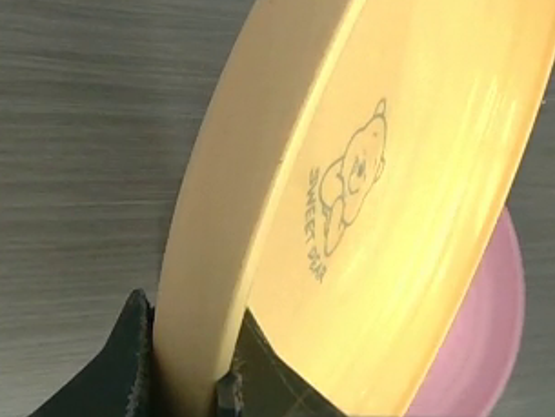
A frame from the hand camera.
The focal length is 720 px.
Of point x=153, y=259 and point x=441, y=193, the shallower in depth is point x=441, y=193.
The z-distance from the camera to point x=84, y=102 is 35 cm.
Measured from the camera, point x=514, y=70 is 24 cm away.
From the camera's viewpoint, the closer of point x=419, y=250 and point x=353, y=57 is point x=353, y=57.
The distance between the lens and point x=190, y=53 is 38 cm.
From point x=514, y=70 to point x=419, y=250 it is 7 cm.
